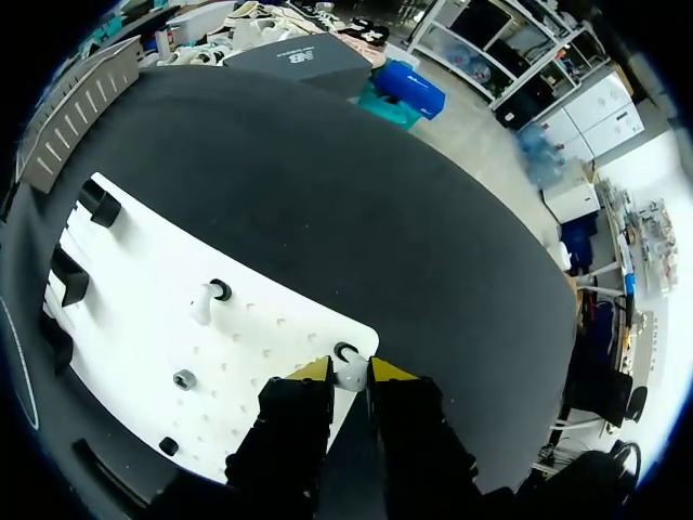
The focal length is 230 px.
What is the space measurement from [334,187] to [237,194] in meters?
0.070

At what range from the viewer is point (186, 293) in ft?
0.363

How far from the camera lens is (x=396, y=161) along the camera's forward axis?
0.181 m

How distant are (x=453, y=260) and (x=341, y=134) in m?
0.143

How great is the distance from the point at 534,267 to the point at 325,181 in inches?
10.36

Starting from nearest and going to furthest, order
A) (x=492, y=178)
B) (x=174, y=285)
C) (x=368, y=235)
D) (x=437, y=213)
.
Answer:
(x=174, y=285), (x=368, y=235), (x=437, y=213), (x=492, y=178)

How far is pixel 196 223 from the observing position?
12.6cm

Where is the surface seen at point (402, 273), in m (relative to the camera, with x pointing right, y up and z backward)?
(0.036, -0.001, -0.161)

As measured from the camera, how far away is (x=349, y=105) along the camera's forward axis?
182 millimetres

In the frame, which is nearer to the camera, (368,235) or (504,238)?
(368,235)

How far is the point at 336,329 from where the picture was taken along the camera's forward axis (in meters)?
0.133

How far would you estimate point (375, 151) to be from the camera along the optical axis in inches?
6.95

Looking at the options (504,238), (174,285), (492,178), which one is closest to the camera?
(174,285)

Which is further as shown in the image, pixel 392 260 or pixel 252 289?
pixel 392 260

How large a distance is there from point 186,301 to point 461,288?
20.1 cm

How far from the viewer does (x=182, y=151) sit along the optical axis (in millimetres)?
129

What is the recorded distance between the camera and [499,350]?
17.8cm

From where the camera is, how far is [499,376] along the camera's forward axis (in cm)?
17.4

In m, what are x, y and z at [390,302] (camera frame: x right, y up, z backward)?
(0.027, -0.021, -0.154)

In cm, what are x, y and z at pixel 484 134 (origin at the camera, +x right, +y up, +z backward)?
(122.8, 126.6, -156.2)

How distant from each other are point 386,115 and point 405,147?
2.702 ft

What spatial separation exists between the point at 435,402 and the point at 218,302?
0.122 metres

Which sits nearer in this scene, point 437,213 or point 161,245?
point 161,245
